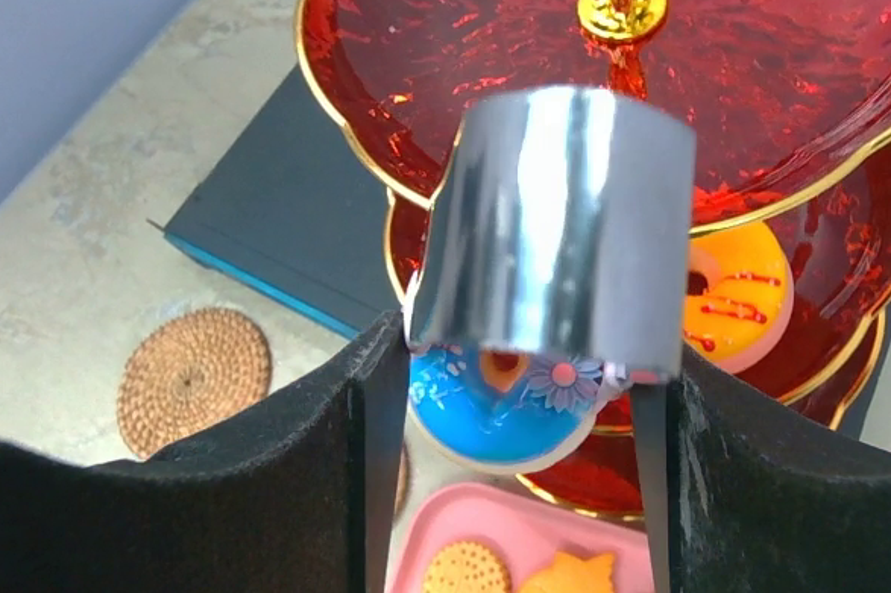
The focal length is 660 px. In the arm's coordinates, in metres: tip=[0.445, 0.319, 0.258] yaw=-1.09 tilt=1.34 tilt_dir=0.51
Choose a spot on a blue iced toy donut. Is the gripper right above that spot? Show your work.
Blue iced toy donut: at (503, 407)
Going straight down, the gripper lands at: (519, 325)
Offset right in the picture ~ -0.010 m
Offset up in the picture ~ -0.009 m
Picture right, in the arm's axes = (cos(yaw), sin(yaw)) = (cos(-1.09), sin(-1.09)) = (0.462, -0.887)
Picture up, in the arm's axes = (-sin(yaw), cos(yaw)) = (0.887, 0.462)
Move = offset right * picture right + offset up * picture up = -0.010 * (0.462, -0.887) + (-0.009) * (0.887, 0.462) = (-0.013, 0.005) m
New position = tip + move = (0.445, 0.319) + (-0.013, 0.005) = (0.432, 0.324) m
Length of the move = sqrt((-0.013)**2 + 0.005**2) = 0.014 m
Lined up (within 0.02 m)? 0.014 < 0.02, so yes
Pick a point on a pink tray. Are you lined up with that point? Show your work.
Pink tray: at (525, 528)
Going straight down, the gripper lands at: (519, 325)
Offset right in the picture ~ -0.035 m
Offset up in the picture ~ -0.030 m
Picture right, in the arm's axes = (cos(yaw), sin(yaw)) = (cos(-1.09), sin(-1.09)) = (0.462, -0.887)
Picture up, in the arm's axes = (-sin(yaw), cos(yaw)) = (0.887, 0.462)
Move = offset right * picture right + offset up * picture up = -0.035 * (0.462, -0.887) + (-0.030) * (0.887, 0.462) = (-0.043, 0.017) m
New position = tip + move = (0.445, 0.319) + (-0.043, 0.017) = (0.402, 0.336) m
Length of the move = sqrt((-0.043)**2 + 0.017**2) = 0.046 m
Lined up (within 0.02 m)? 0.046 >= 0.02, so no
